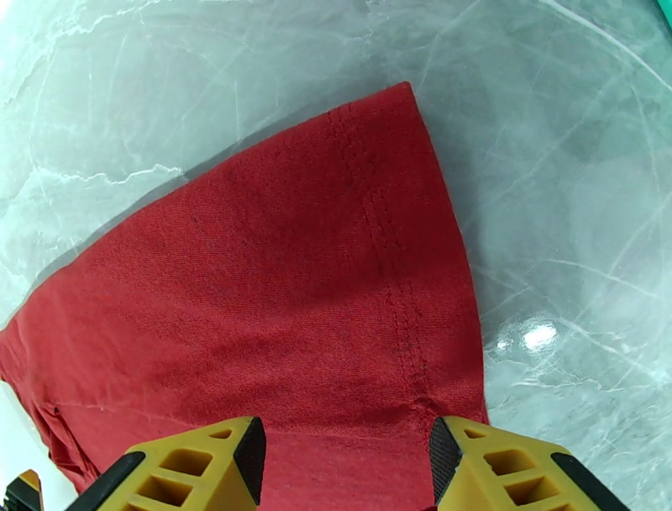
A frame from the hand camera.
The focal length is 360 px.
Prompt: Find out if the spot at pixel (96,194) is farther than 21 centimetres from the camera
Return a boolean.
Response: false

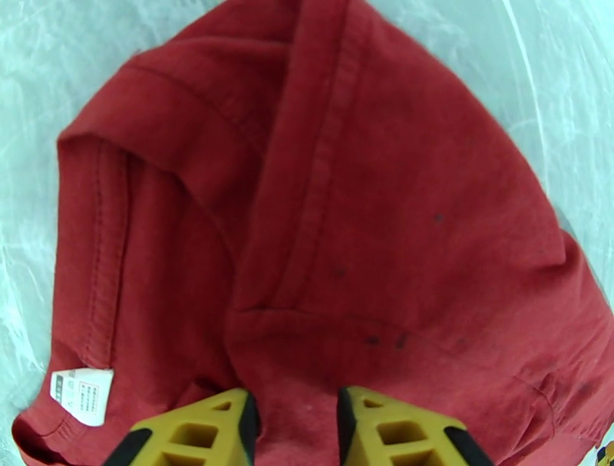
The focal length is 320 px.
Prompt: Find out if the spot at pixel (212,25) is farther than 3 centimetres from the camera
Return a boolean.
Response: true

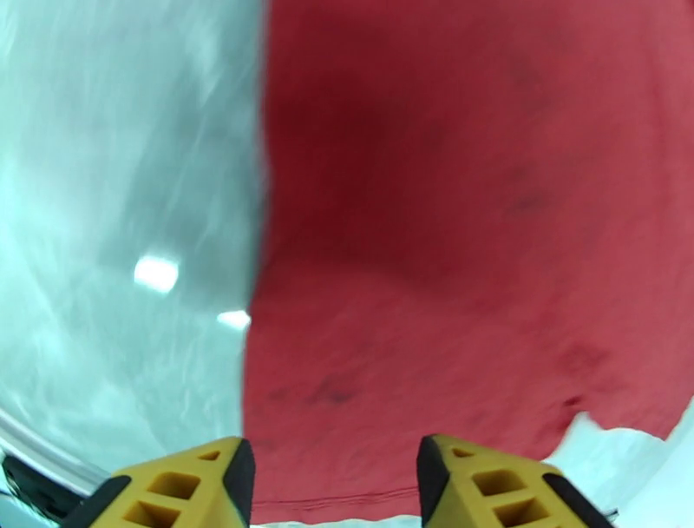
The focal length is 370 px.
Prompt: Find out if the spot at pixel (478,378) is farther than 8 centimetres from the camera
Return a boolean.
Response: true

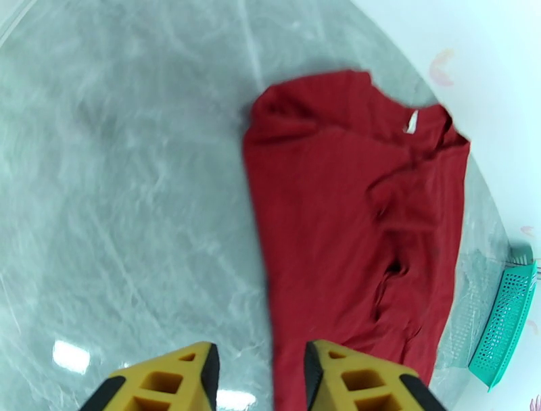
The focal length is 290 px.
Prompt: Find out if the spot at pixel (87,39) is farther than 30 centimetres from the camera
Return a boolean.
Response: false

